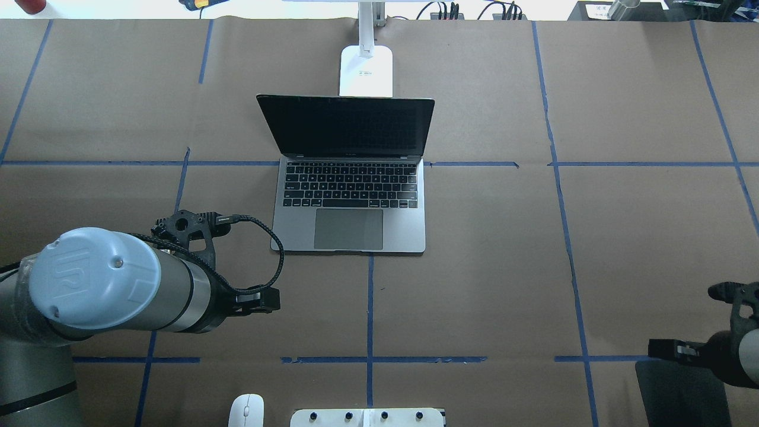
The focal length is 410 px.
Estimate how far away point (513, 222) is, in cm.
85.5
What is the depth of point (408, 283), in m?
0.807
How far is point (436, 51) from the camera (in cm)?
100.9
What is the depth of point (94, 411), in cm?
71.7
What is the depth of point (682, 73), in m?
0.985
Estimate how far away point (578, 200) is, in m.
0.870
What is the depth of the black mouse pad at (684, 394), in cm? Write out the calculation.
Real size ≈ 14.4 cm
Edge pixels: (641, 394), (726, 394)
Size in the image = 726 − 641 = 85 px
Distance from the camera = focal length × real size / size in the image = 410 × 14.4 / 85 = 69.5 cm
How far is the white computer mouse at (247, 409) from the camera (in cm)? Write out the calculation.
Real size ≈ 5.7 cm
Edge pixels: (230, 409), (264, 409)
Size in the image = 264 − 230 = 34 px
Distance from the camera = focal length × real size / size in the image = 410 × 5.7 / 34 = 68.7 cm
